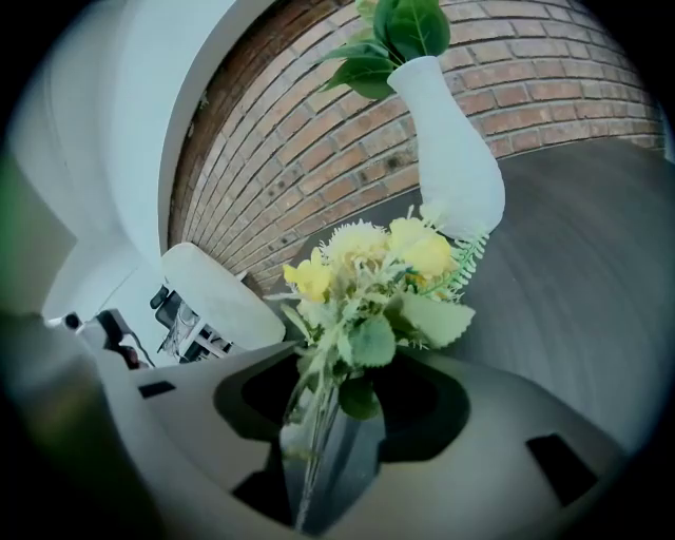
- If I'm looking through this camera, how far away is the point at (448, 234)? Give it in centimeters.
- 18.4 cm
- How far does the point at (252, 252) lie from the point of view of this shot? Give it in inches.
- 32.0 in
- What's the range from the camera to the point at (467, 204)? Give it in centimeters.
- 14.0 cm
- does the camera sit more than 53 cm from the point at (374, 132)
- no
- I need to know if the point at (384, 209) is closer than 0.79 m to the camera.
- yes
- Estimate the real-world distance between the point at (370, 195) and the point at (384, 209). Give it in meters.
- 0.079 m
